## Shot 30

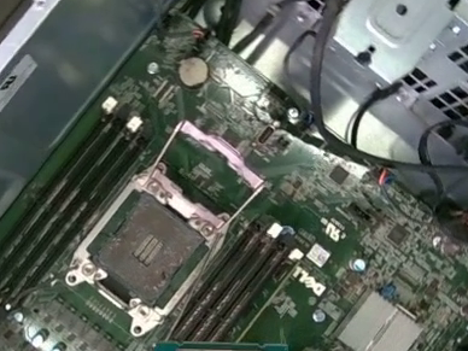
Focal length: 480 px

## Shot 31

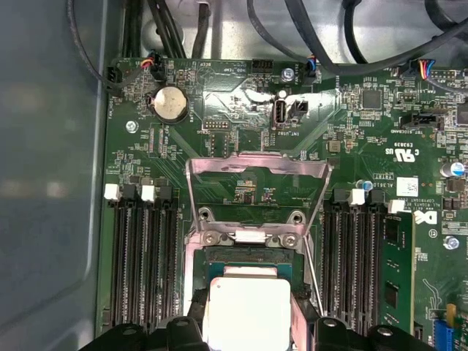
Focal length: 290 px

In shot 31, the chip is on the right.
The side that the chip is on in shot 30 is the left.
